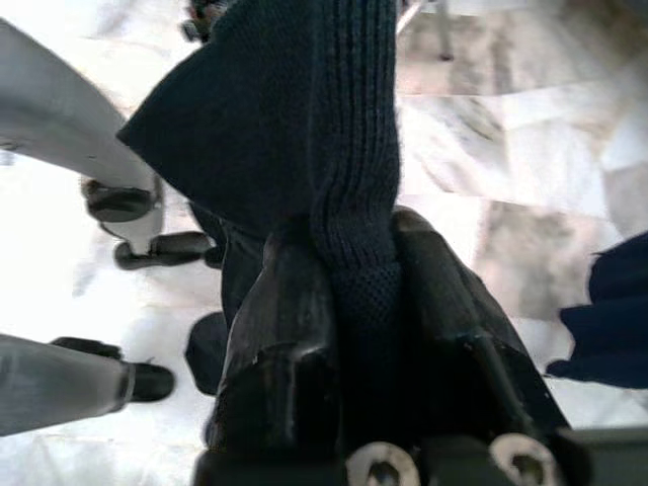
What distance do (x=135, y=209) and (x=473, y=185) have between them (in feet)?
2.61

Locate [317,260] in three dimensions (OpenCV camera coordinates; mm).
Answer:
(-1, 4, 67)

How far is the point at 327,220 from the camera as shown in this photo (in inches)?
2.63

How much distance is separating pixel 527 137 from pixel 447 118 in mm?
229

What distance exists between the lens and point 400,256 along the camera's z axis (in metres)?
0.07

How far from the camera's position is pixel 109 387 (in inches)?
18.25

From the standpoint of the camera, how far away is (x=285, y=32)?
82 mm

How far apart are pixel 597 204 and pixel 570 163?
0.13 m

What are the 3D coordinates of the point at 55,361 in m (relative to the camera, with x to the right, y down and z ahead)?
(-0.244, 0.114, 0.370)

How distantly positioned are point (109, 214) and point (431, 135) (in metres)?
0.79

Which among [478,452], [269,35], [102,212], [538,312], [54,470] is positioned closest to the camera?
[478,452]

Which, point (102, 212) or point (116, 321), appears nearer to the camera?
point (102, 212)

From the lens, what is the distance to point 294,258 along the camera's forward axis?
66 mm

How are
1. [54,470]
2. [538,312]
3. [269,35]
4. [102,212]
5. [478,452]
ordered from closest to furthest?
[478,452]
[269,35]
[102,212]
[54,470]
[538,312]

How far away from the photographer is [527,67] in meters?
1.18

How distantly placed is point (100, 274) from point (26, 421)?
1.620 feet

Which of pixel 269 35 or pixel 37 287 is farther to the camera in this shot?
pixel 37 287

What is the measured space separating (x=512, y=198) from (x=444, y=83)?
35.8 centimetres

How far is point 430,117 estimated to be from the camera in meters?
1.05

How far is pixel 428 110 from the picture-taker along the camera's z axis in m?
1.06

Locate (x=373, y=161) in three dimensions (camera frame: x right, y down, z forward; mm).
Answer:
(8, -12, 64)

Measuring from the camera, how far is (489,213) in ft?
3.28
